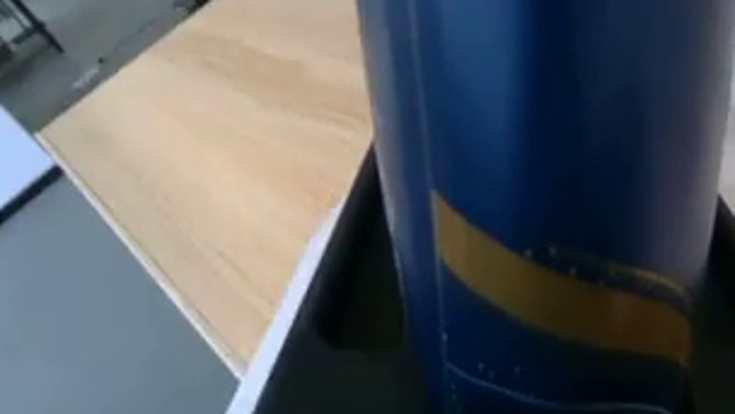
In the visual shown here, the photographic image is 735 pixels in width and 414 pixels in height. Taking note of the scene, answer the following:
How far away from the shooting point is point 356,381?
76mm

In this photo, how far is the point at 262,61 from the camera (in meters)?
0.462

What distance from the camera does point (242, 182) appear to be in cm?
37.3

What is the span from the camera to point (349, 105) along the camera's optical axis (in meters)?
0.372

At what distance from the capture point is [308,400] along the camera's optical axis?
0.245 feet

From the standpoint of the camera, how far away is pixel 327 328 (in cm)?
8.3

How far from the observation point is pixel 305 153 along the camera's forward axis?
0.363 m

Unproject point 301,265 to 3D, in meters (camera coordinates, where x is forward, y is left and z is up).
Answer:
(0.311, 0.024, -0.022)

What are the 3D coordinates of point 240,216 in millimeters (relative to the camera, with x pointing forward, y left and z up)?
(354, 54, -4)

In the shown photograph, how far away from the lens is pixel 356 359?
78 millimetres

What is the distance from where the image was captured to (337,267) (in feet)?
0.292
